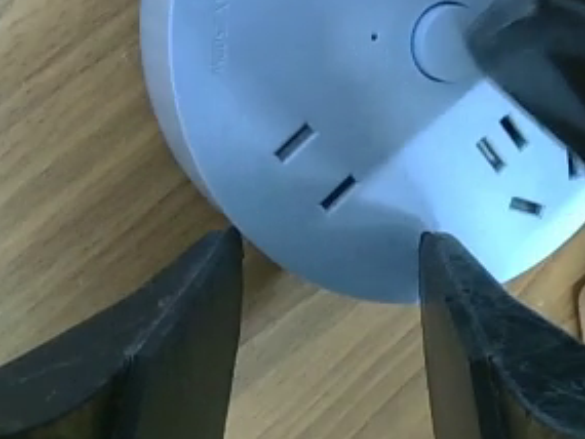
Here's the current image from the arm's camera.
- farther of pixel [212, 238] and pixel [136, 388]: pixel [212, 238]
- camera depth of pixel [555, 273] (cm): 20
- depth at pixel [563, 396] (cm): 7
- pixel [538, 245] distance from lens (cm): 16
- Distance (pixel [563, 396], pixel [538, 245]) (cm): 9
